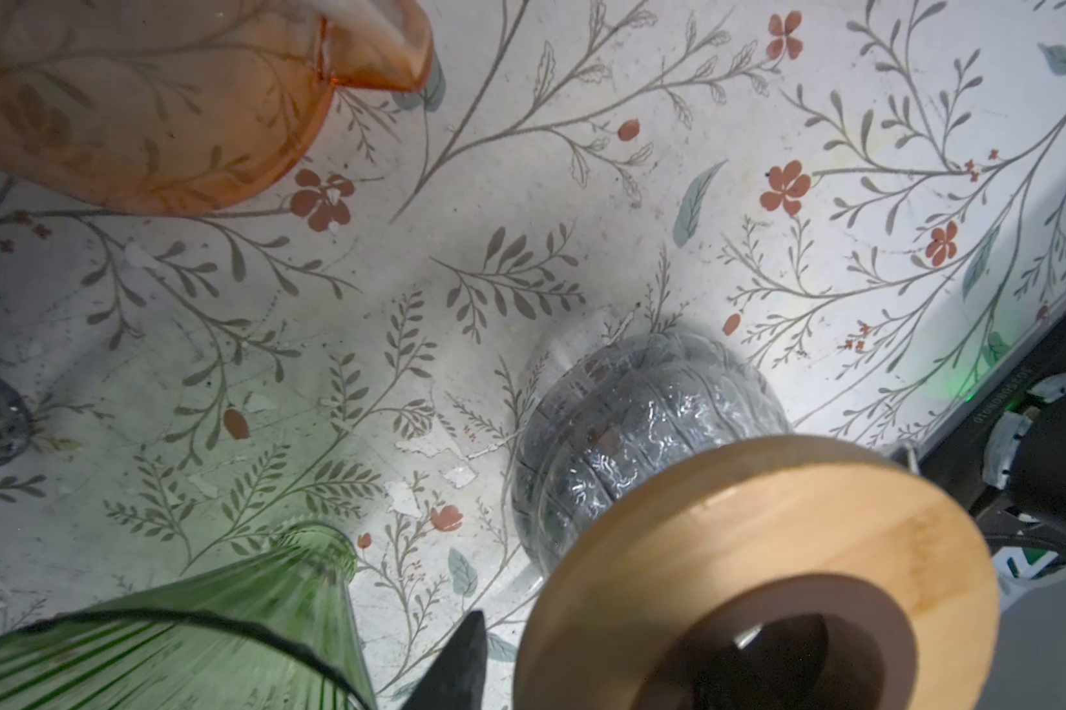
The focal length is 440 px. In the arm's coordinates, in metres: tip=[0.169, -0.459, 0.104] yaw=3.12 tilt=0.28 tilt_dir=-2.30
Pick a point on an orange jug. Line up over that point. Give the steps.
Orange jug: pixel (154, 106)
Where the gripper would land: (582, 639)
Gap right in the image ≈ -0.110 m
Gap up in the image ≈ 0.116 m
Image right, in the arm's axes = (cos(yaw), sin(yaw)) = (cos(3.12), sin(3.12)) = (-1.000, 0.022)
Image up, in the arm's axes = (-sin(yaw), cos(yaw)) = (-0.022, -1.000)
Move = gap right * image right + gap up * image up = -0.110 * (-1.000, 0.022) + 0.116 * (-0.022, -1.000) = (0.107, -0.118) m
New position = tip + move = (0.169, -0.459) + (0.107, -0.118) = (0.276, -0.577) m
Distance to move = sqrt(0.107^2 + (-0.118)^2) = 0.159 m
Lined up before moving (within 0.02 m)? 0.159 >= 0.02, so no
